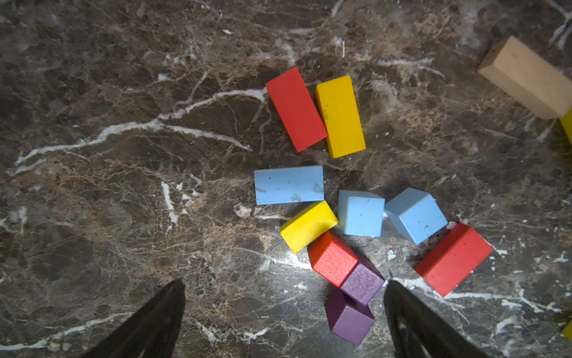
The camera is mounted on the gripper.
What gripper opening do I need for the yellow bar at <334, 92> in cm? Answer in JSON.
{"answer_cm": 2.9}
What would the light blue bar at <283, 185> measure tip to tip in cm? Answer in JSON.
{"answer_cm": 5.9}
How wide must the gripper open to fit around the red bar at <287, 88> in cm? Answer in JSON.
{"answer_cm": 3.0}
Confirm or deny: the light blue bar at <283, 185> is wider than 5.3cm. Answer in JSON.
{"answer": false}
